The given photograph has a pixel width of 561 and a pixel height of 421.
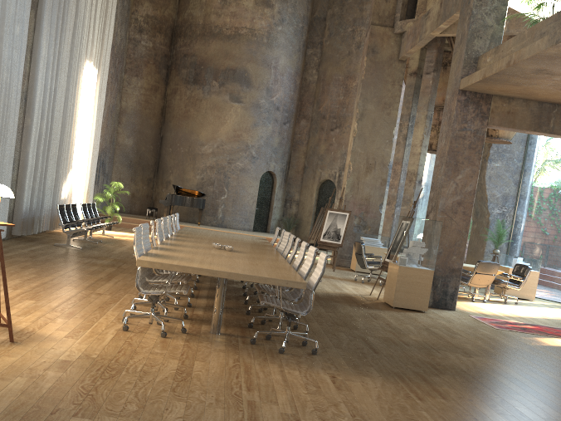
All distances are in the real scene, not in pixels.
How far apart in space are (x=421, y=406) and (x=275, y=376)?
1.21 m

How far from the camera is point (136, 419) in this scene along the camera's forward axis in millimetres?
4395

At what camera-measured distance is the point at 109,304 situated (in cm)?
847

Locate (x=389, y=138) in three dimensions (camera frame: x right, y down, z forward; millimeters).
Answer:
(2922, -1921, 20137)

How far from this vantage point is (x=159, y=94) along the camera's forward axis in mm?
27423

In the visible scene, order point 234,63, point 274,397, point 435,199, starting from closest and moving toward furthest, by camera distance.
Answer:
point 274,397 < point 435,199 < point 234,63

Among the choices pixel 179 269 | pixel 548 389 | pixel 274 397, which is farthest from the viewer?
pixel 548 389

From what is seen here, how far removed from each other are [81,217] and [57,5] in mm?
7078

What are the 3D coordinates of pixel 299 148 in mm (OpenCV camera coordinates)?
(698, -2365, 28409)

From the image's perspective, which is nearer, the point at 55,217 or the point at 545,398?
the point at 545,398

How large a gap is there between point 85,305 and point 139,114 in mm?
19327

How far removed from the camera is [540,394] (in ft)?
23.1

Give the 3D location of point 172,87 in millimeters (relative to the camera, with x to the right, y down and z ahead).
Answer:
(-4038, -4546, 27380)

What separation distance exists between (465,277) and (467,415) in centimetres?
1016

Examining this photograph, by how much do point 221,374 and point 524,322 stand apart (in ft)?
28.3

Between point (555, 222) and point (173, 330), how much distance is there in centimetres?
3152

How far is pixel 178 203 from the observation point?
24600 millimetres

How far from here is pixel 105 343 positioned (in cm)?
638

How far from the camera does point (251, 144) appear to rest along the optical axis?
1042 inches

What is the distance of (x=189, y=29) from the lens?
88.2ft

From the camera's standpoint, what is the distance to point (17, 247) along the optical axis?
519 inches

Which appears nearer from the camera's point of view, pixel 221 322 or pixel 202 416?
pixel 202 416

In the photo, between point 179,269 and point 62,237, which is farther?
point 62,237
